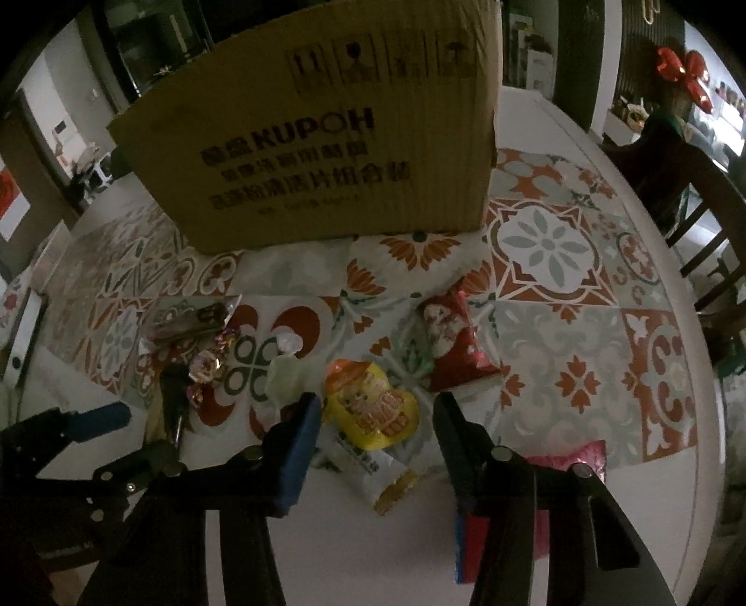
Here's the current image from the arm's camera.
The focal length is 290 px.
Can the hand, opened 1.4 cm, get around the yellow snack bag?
no
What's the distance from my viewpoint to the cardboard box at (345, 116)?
The camera is separated from the cardboard box at (345, 116) by 11.1 cm.
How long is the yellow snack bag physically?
The actual length of the yellow snack bag is close to 4.5 cm.
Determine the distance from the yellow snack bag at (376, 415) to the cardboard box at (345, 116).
A string stretched from the yellow snack bag at (376, 415) to the cardboard box at (345, 116) would measure 13.8 cm.
